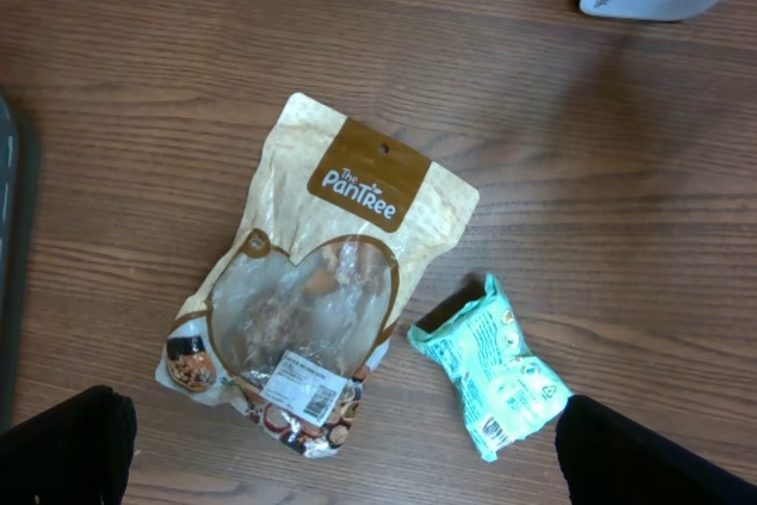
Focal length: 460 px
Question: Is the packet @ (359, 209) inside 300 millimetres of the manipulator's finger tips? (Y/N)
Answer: Y

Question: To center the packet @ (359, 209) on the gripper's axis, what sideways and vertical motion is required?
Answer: right: 13 millimetres / down: 36 millimetres

